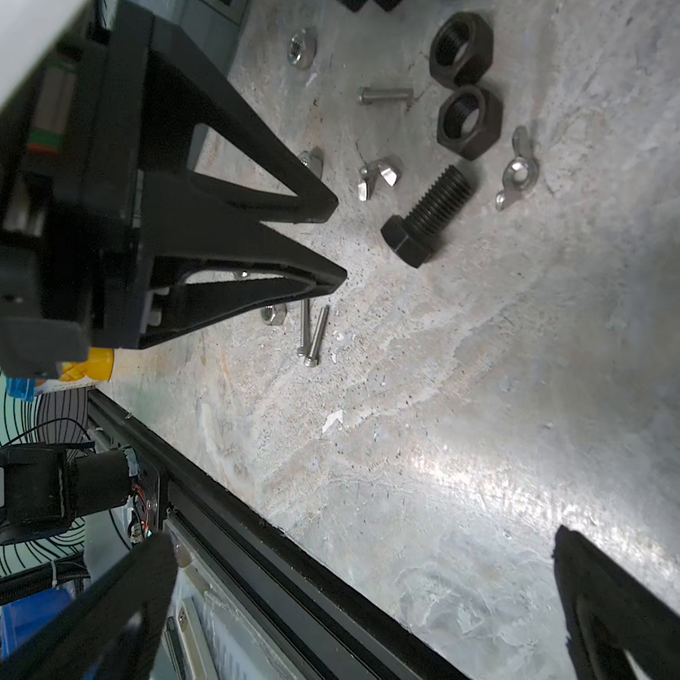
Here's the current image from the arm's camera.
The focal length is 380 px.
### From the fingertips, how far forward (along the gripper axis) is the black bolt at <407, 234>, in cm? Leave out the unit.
10.5

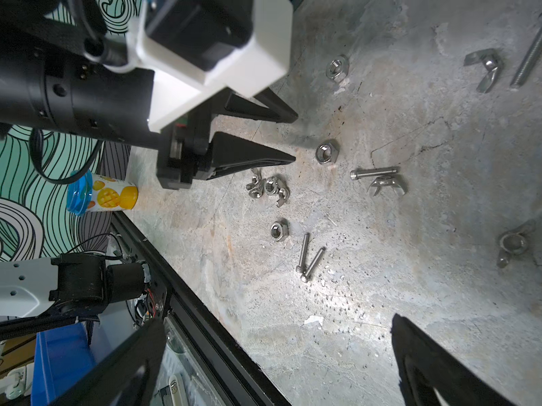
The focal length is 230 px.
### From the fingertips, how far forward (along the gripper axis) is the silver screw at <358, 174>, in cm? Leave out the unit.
12.2

